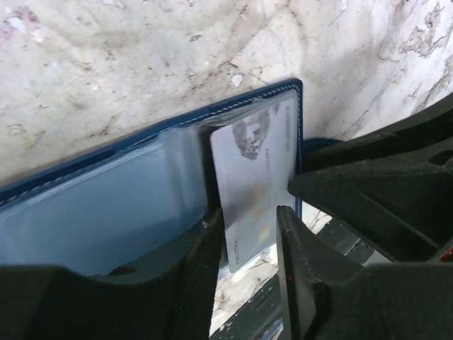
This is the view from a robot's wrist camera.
If the robot kept only the right half of the image, would the part of the card holder at (88, 214) still be visible?
no

For the card holder at (88, 214) to come early in a sideways sweep across the picture, which side should the sweep start on, left or right?
left

